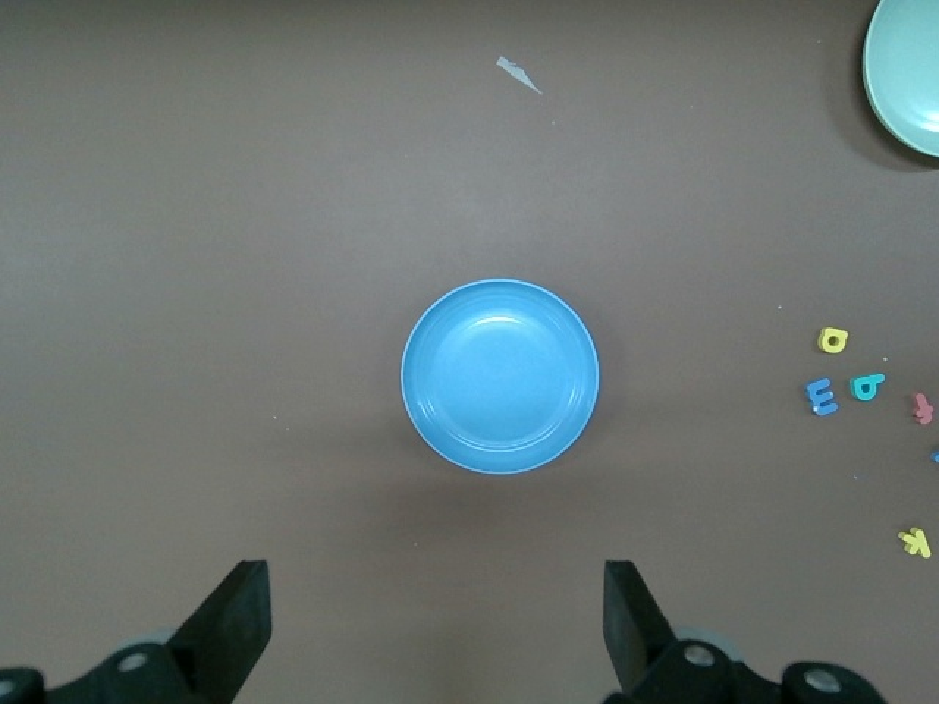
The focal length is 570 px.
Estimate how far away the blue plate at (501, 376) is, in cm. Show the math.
Physical size ≈ 19.8 cm
Edge pixels: (401, 376), (599, 376)
Size in pixels = 599 − 401 = 198 px
Depth = focal length × physical size / size in pixels = 570 × 19.8 / 198 = 57.0 cm
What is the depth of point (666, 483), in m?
0.601
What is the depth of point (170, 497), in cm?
61.3
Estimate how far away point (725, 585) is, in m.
0.612
